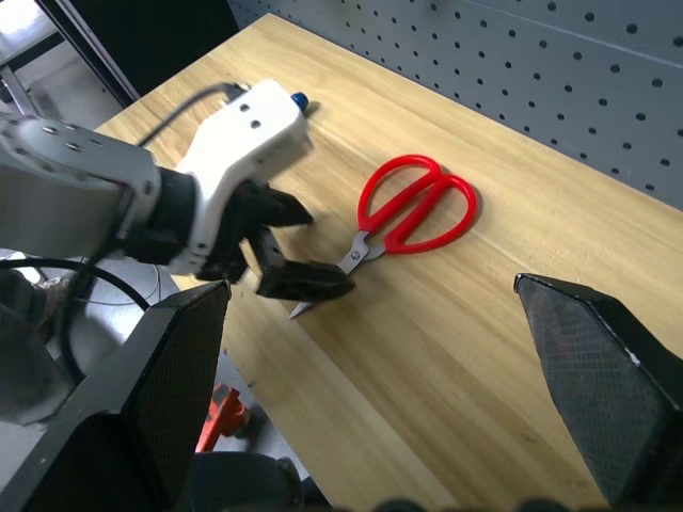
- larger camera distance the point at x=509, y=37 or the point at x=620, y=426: the point at x=509, y=37
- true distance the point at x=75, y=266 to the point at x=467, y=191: 0.262 m
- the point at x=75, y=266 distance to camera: 0.218 m
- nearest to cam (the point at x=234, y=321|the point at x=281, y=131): the point at x=281, y=131
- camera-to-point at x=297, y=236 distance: 0.347 m
